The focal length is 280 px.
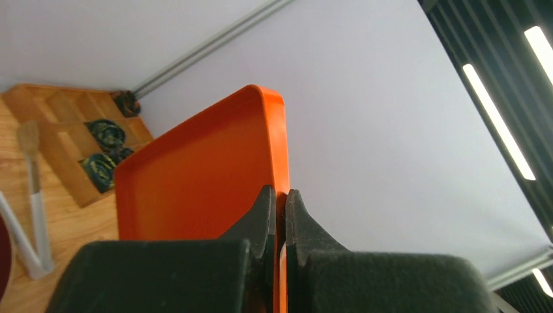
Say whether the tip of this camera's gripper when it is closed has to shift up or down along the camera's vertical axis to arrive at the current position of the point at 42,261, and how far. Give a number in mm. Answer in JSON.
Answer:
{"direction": "down", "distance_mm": 141}

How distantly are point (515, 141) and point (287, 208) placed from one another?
120.32 inches

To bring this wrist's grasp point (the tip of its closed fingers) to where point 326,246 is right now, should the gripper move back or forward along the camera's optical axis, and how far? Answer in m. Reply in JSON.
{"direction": "back", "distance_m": 0.116}

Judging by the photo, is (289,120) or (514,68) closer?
(289,120)

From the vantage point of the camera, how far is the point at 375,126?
82.1cm

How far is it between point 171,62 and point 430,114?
0.770m

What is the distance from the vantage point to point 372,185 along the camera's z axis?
83.0cm

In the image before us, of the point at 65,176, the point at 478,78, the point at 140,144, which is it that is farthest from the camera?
the point at 478,78

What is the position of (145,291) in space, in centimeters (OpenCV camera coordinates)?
(-1.5, 1.4, 3.0)

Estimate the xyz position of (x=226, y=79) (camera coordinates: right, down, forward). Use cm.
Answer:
(-16.7, -24.2, 85.6)

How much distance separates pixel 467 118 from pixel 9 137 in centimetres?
105.5

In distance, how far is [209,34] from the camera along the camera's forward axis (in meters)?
0.792

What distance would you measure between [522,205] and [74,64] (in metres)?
1.210

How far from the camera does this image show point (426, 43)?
785mm

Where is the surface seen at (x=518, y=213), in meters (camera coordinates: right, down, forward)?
(0.676, 0.155, 0.794)

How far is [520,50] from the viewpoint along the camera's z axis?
6.380ft

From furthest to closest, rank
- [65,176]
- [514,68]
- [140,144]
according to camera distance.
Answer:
[514,68] > [140,144] > [65,176]

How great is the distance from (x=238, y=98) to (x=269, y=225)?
10.4 centimetres

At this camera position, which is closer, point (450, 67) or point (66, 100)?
point (66, 100)

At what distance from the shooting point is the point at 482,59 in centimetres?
226.5

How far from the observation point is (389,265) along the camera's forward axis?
32mm

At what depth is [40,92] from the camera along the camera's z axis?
566 millimetres

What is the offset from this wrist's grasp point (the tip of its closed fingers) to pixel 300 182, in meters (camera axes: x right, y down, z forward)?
(0.059, 0.051, 0.705)

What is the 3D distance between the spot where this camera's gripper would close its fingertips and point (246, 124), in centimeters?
5.2

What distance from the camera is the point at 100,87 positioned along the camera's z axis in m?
0.758

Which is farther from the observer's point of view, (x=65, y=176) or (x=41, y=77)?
(x=41, y=77)

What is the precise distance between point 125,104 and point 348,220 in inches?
28.43
